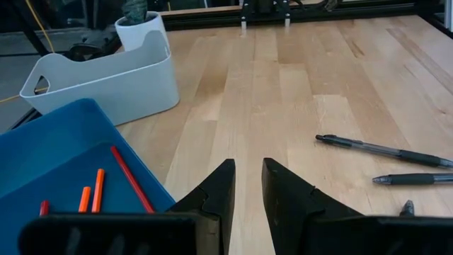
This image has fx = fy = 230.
If the white bin at [126, 78] were slid sideways to the nearer side edge of the photo, which edge would it reach, right or left? -> Left.
If a hook dragged the white bin at [126, 78] horizontally until it lined up with the picture's centre, would it move right or left? -> Right.
